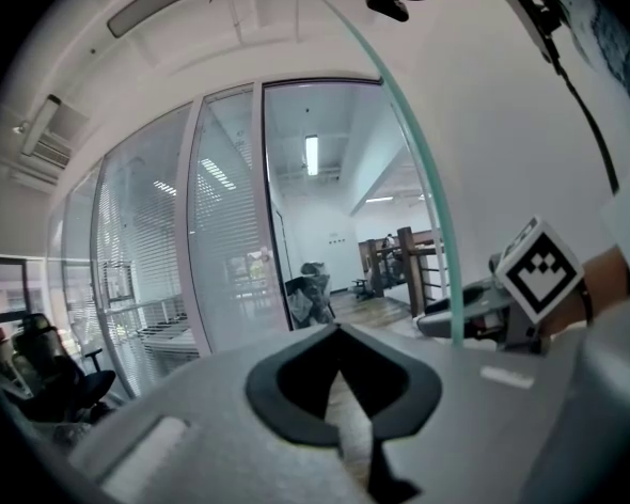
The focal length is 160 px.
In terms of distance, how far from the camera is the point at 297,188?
3.879 meters

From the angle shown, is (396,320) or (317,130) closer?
(396,320)

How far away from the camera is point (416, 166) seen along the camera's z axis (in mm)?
690

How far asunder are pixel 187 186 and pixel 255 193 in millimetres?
373

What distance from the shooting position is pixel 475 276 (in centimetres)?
64.9

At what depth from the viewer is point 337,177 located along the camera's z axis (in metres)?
3.909

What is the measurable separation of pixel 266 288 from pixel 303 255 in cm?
316.9

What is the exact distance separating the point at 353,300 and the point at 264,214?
2.898m

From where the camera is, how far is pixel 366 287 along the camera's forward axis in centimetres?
299.1

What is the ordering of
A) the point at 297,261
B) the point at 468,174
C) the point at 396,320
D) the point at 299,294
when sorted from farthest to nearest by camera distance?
the point at 297,261 > the point at 396,320 > the point at 299,294 > the point at 468,174

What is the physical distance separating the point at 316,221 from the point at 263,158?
323.6cm

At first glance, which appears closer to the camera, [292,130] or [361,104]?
[361,104]

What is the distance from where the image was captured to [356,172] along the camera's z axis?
2776 millimetres

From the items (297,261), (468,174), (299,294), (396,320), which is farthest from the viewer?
(297,261)

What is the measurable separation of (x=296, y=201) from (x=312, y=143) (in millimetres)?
1880

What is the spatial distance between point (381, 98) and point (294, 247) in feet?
10.621

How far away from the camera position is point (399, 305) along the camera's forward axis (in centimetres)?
227.7

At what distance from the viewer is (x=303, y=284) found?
1.634m

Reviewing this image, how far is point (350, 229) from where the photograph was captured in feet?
12.747

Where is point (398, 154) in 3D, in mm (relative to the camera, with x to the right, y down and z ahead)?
(893, -1062, 1422)

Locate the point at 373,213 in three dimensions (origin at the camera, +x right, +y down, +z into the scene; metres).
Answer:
(1.462, -0.985, 3.803)

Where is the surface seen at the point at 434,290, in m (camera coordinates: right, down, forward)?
(1.233, 0.427, 1.403)

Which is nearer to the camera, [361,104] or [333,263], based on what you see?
[361,104]
